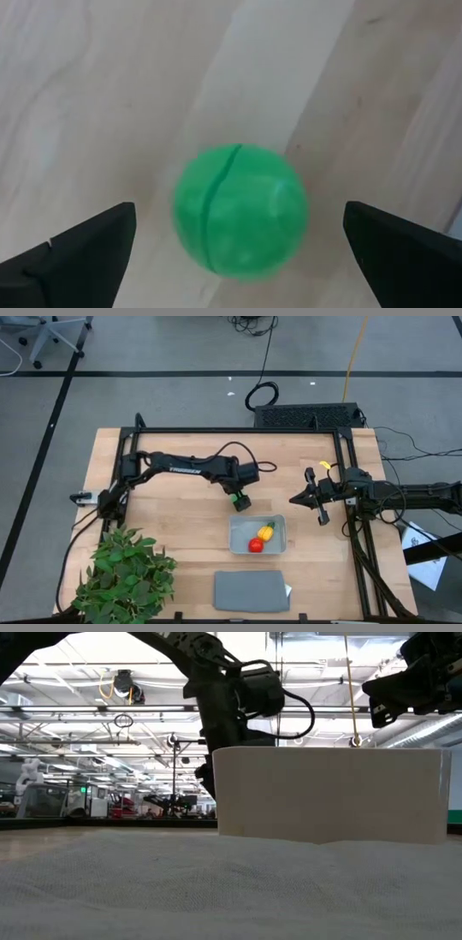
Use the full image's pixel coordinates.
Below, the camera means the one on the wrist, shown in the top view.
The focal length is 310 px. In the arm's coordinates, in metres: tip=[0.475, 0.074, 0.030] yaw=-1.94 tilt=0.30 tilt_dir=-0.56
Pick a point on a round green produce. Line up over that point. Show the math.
Round green produce: at (239, 212)
Spot straight below the gripper: (243, 217)
Offset right in the picture ≈ -0.003 m
Offset up in the picture ≈ 0.005 m
Picture right, in the arm's axes = (cos(yaw), sin(yaw)) = (cos(-1.94), sin(-1.94)) = (-0.361, -0.933)
Picture up, in the arm's axes = (-sin(yaw), cos(yaw)) = (0.933, -0.361)
Move = offset right * picture right + offset up * picture up = -0.003 * (-0.361, -0.933) + 0.005 * (0.933, -0.361) = (0.006, 0.001) m
New position = tip + move = (0.475, 0.074) + (0.006, 0.001) = (0.481, 0.075) m
Distance to move = sqrt(0.006^2 + 0.001^2) = 0.006 m
Lined up already (within 0.02 m)? 0.006 < 0.02, so yes
